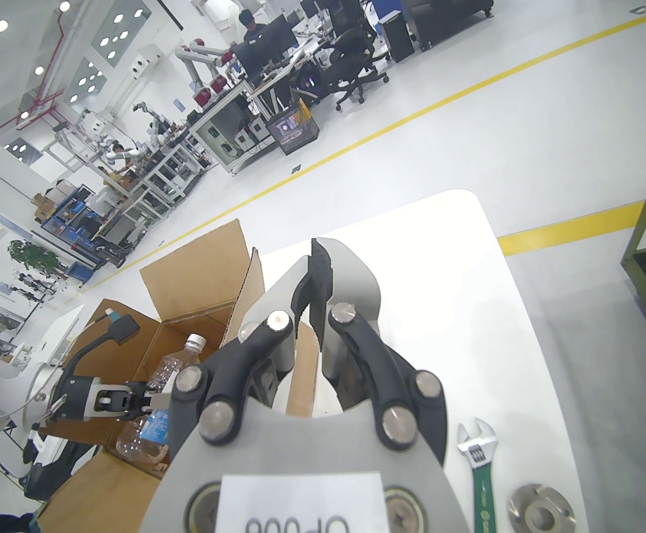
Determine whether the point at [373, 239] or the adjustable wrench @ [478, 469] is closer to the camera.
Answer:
adjustable wrench @ [478, 469]
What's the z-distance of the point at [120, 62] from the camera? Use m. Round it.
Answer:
5.10
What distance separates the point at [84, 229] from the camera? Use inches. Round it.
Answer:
186
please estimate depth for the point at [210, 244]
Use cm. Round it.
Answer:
39
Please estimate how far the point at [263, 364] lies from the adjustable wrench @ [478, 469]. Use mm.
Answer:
315
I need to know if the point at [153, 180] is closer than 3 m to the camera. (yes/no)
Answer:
No
